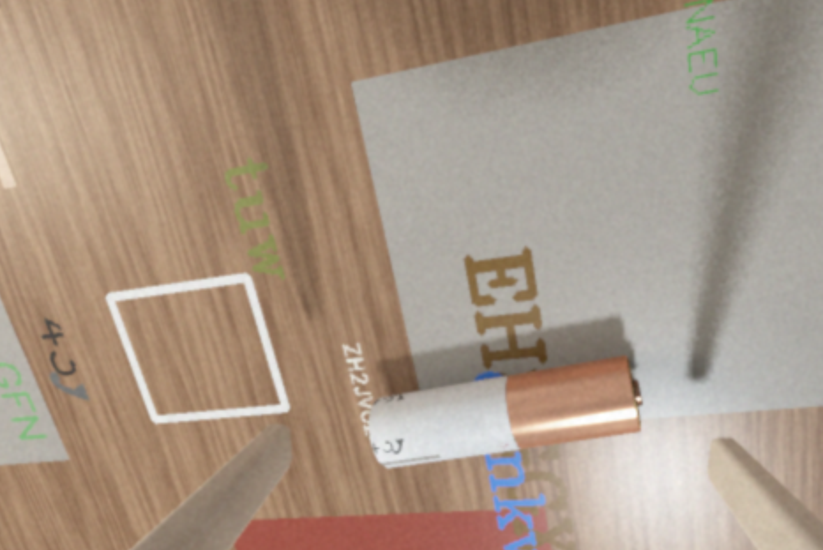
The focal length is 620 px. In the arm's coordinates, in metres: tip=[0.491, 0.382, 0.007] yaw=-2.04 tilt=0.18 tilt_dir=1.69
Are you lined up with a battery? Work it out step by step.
Battery: pixel (507, 412)
Going straight down, the gripper lands at: (504, 429)
Gap right in the image ≈ 0.001 m
Gap up in the image ≈ 0.004 m
Image right, in the arm's axes = (cos(yaw), sin(yaw)) = (cos(-2.04), sin(-2.04)) = (-0.452, -0.892)
Image up, in the arm's axes = (-sin(yaw), cos(yaw)) = (0.892, -0.452)
Move = gap right × image right + gap up × image up = 0.001 × (-0.452, -0.892) + 0.004 × (0.892, -0.452) = (0.003, -0.003) m
New position = tip + move = (0.491, 0.382) + (0.003, -0.003) = (0.494, 0.379) m
Length of the move = √(0.003² + (-0.003)²) = 0.004 m
Lined up (within 0.02 m)? 0.004 < 0.02, so yes
